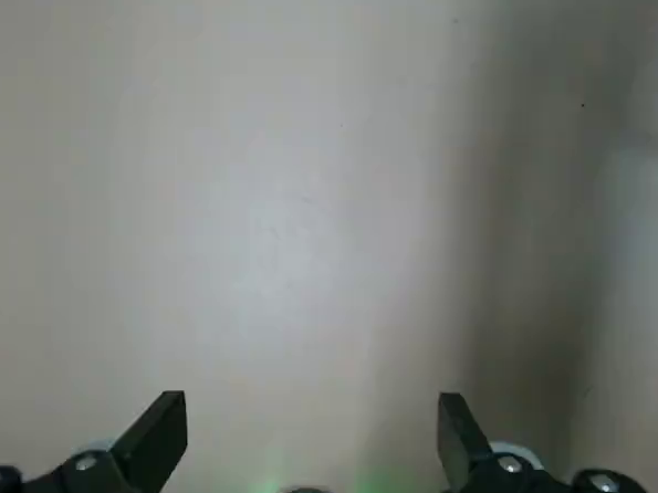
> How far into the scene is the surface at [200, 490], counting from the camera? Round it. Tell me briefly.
The range from the camera to the surface at [200, 490] is 29 inches.
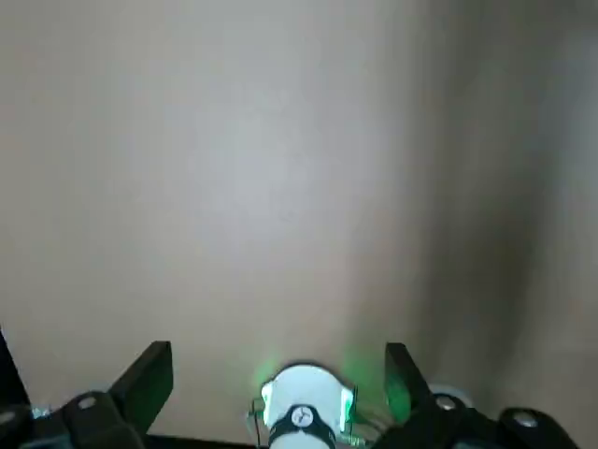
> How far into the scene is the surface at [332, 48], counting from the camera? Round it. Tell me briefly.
The range from the camera to the surface at [332, 48] is 20 inches.
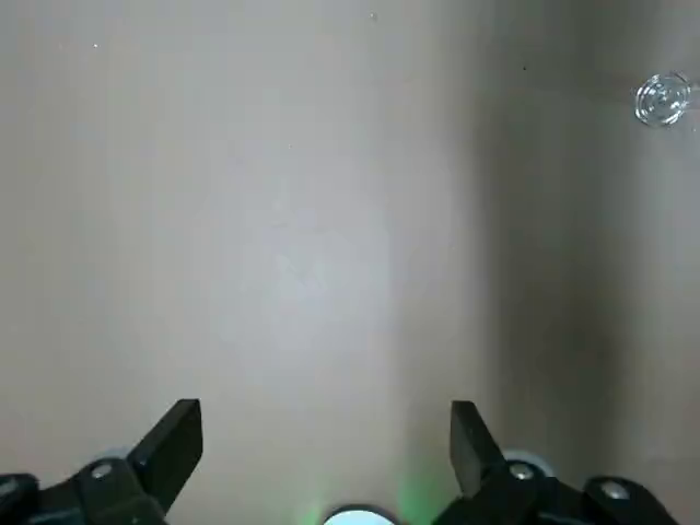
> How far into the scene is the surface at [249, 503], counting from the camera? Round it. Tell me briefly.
The range from the camera to the surface at [249, 503] is 29 inches.
